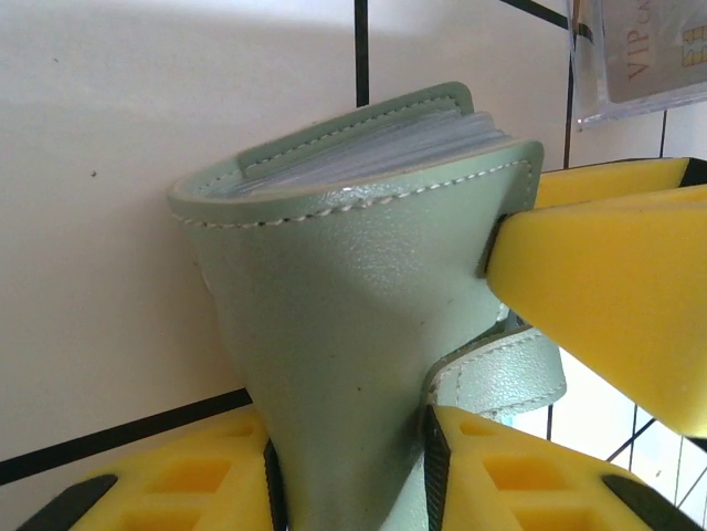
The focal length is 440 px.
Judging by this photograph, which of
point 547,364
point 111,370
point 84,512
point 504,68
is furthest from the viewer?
point 504,68

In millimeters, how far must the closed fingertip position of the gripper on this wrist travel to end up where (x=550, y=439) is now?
130

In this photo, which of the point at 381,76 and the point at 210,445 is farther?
the point at 381,76

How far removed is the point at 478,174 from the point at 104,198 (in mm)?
62

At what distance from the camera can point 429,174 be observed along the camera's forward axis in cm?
6.6

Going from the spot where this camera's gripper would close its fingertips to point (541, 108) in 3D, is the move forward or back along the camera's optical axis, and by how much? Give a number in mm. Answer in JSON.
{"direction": "forward", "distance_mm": 56}

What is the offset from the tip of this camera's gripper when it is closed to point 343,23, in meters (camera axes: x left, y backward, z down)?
(0.003, -0.003, -0.088)

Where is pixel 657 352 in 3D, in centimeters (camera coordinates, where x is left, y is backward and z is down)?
(-4.3, -6.1, 1.2)

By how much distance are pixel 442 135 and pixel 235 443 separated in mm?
71

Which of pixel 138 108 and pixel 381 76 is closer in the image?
pixel 138 108

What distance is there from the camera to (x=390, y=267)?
6.7cm

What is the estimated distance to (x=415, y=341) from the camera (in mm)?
77

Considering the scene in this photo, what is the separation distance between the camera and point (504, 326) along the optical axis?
0.098m

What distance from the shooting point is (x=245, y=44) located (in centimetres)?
8.3

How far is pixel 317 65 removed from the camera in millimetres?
94

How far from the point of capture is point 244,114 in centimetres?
8.5

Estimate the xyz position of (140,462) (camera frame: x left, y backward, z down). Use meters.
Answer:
(0.033, -0.067, 0.030)

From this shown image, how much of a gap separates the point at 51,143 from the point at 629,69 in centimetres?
17.8

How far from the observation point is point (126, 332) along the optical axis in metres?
0.077

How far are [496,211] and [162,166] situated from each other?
0.060m

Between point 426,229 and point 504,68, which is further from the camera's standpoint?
point 504,68

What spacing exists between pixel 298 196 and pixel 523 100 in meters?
0.116

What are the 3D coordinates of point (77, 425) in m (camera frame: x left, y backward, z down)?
(0.047, -0.074, 0.027)

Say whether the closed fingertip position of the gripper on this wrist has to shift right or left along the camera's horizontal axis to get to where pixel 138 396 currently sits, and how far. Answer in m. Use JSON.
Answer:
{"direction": "left", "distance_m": 0.040}

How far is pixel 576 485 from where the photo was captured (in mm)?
60

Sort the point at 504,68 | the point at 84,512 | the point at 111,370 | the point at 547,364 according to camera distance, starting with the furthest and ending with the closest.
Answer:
1. the point at 504,68
2. the point at 547,364
3. the point at 111,370
4. the point at 84,512

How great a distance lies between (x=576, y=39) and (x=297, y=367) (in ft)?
0.530
